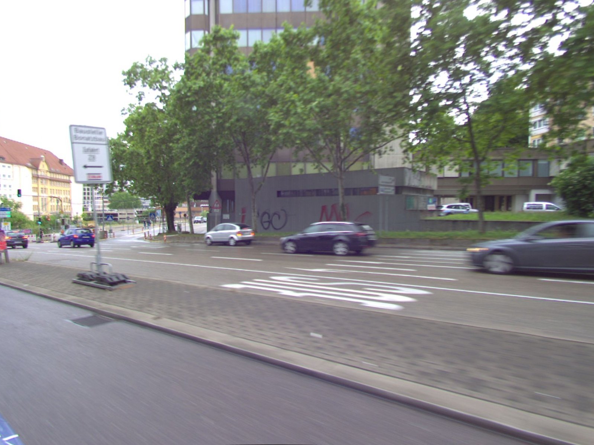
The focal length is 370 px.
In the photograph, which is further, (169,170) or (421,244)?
(169,170)

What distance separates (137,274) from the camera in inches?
403

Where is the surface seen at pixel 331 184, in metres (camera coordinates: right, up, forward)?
(2.86, 3.10, 31.01)

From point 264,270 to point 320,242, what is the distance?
6.01m

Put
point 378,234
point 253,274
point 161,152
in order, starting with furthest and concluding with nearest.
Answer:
1. point 161,152
2. point 378,234
3. point 253,274

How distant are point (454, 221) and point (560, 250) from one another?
54.7ft

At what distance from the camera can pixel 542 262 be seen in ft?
31.6

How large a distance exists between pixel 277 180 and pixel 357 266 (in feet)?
74.3

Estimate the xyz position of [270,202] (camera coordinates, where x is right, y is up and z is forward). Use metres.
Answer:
(-2.49, 1.85, 34.89)

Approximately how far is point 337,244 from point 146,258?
8.60 meters

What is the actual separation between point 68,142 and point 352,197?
79.6 ft

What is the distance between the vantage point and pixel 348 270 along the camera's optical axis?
11.1m

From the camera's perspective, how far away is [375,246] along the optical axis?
15325 mm

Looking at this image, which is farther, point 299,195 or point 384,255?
point 299,195

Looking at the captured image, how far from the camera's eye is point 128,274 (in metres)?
10.5

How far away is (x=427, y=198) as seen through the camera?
2897cm

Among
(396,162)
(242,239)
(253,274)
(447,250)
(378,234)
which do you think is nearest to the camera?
(253,274)

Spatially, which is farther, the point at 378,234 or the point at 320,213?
the point at 320,213

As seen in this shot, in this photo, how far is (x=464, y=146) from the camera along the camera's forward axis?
20591mm

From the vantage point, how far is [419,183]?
3007 cm

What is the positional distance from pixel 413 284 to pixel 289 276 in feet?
10.3

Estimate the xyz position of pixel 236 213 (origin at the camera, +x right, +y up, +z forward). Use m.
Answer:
(-6.18, 0.96, 37.59)

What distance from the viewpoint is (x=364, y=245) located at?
15.5 meters
